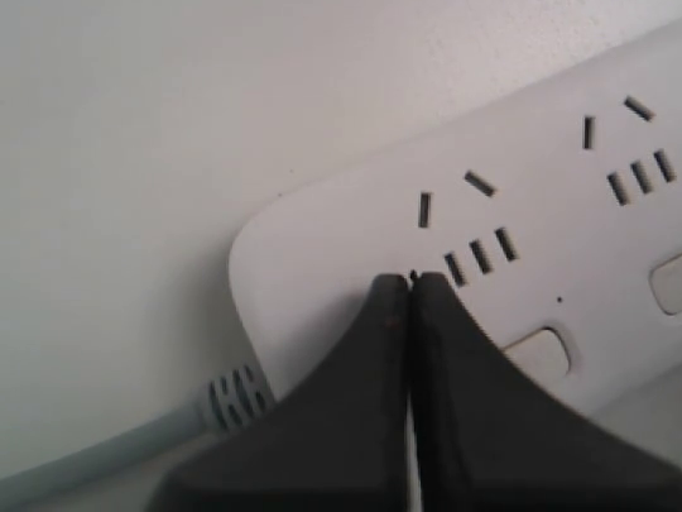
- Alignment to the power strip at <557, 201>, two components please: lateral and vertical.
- 1.3 inches to the right / 0.7 inches up
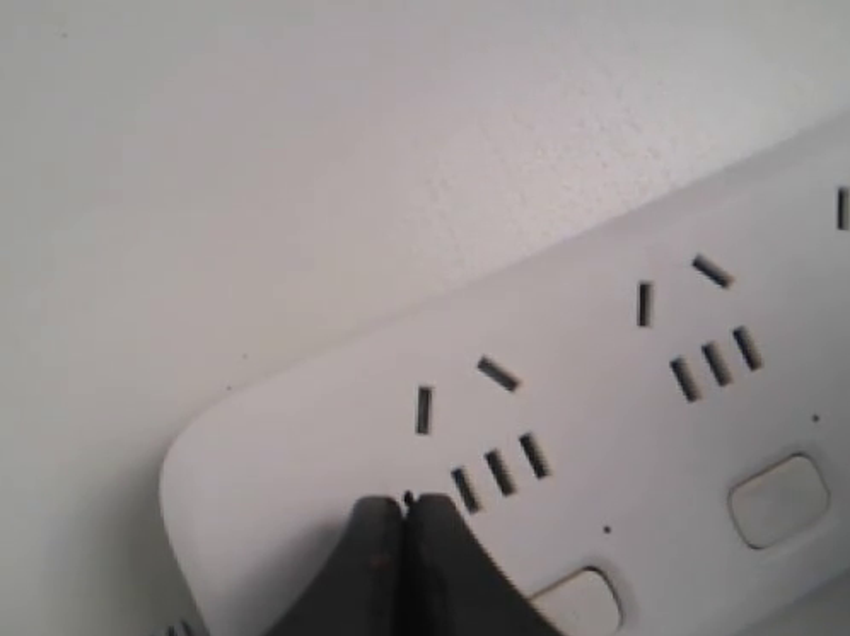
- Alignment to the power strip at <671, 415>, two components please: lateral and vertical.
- 1.8 inches to the right / 0.6 inches up
